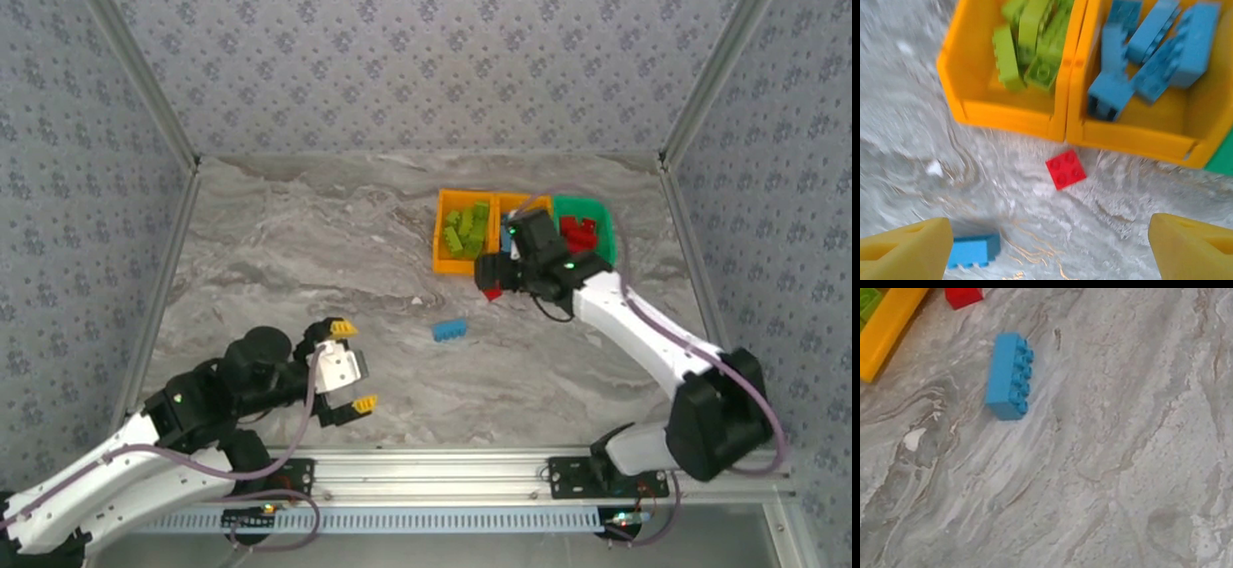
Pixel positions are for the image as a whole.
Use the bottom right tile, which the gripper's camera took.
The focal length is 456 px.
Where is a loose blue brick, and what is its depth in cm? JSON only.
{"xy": [1009, 375], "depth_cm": 34.7}
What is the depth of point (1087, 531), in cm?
30.1
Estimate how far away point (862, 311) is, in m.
0.449
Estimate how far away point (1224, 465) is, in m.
0.295
